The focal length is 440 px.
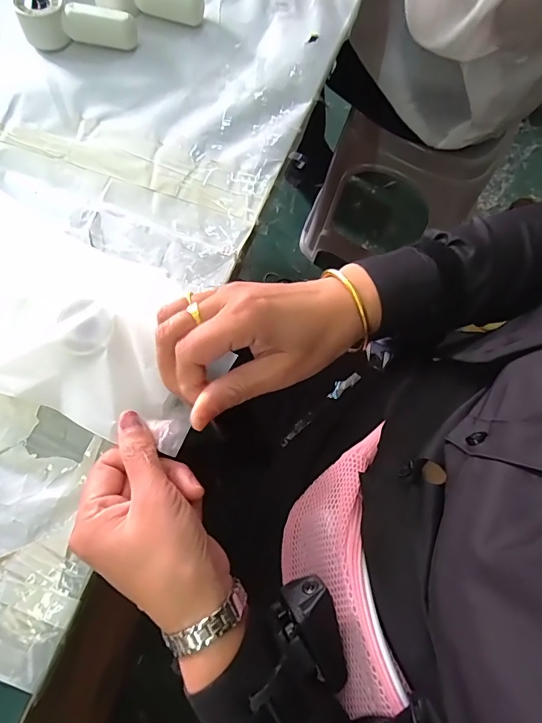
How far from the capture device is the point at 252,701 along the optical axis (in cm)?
24.5

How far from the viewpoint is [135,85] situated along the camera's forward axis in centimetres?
41.8

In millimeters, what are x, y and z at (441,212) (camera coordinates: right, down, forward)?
(326, -285, 835)

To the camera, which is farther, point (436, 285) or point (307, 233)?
point (307, 233)

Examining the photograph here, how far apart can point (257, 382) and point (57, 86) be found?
1.192 ft

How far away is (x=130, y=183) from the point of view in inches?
15.28

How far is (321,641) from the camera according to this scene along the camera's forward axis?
28.9 cm

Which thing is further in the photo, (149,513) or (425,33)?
(425,33)

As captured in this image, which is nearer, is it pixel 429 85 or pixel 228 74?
pixel 228 74

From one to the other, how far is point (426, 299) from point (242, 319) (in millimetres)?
140

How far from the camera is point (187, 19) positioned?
430 mm

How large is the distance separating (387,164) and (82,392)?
2.321 feet

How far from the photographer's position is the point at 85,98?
40.9cm

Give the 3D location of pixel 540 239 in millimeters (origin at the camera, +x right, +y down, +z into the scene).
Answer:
(200, -91, 326)

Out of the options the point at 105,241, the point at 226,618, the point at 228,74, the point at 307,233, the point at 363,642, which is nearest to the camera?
the point at 226,618

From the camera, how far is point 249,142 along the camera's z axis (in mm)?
405

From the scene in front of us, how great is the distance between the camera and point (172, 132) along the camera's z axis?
40.4 centimetres

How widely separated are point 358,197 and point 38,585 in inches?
47.72

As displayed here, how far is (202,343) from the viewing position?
0.854 ft

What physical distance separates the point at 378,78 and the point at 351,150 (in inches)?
8.29

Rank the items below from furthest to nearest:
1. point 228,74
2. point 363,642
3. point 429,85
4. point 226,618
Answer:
point 429,85 → point 228,74 → point 363,642 → point 226,618

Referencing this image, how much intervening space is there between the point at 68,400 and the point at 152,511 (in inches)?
4.18

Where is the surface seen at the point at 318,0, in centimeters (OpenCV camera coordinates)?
(5.0, -37.8, 44.9)
